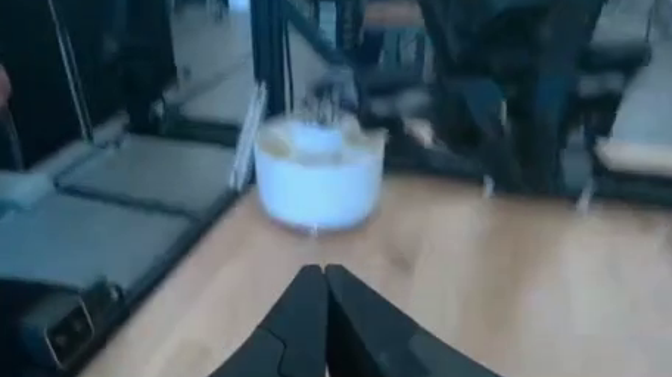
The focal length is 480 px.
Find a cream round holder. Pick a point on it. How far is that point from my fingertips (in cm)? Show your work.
Where the fingertips would meet: pixel (318, 295), depth ~ 10.9 cm
Cream round holder: pixel (319, 161), depth ~ 52.5 cm
Forward = object depth - fingertip depth = 52.5 - 10.9 = 41.6 cm
Right of the fingertips ~ 4.1 cm
Down from the fingertips ~ -7.6 cm
Total distance = sqrt(forward**2 + right**2 + down**2) = sqrt(41.6**2 + 4.1**2 + (-7.6)**2) = 42.5 cm
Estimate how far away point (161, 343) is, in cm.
42.1
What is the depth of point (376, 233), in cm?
55.3
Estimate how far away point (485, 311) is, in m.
0.44
